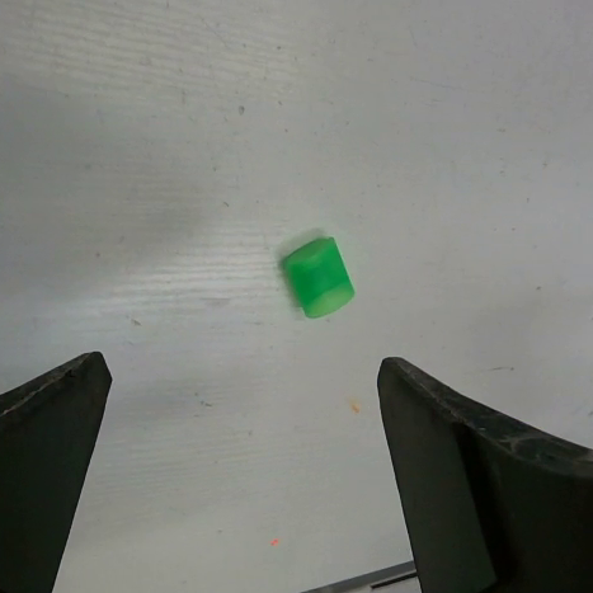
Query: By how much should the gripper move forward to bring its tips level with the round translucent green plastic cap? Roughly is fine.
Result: approximately 3 inches
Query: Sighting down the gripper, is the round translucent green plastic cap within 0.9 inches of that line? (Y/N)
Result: N
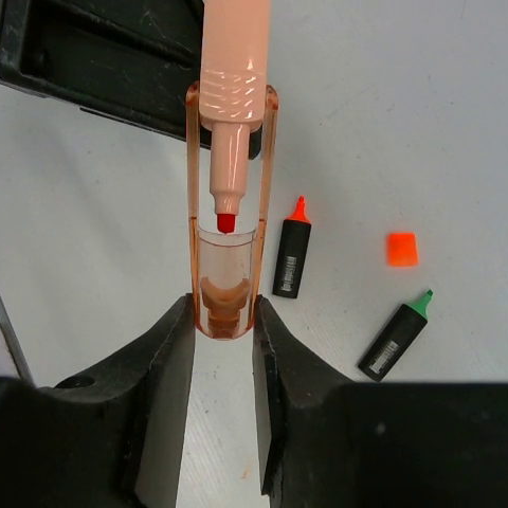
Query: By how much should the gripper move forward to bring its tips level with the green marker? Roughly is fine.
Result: approximately 4 inches
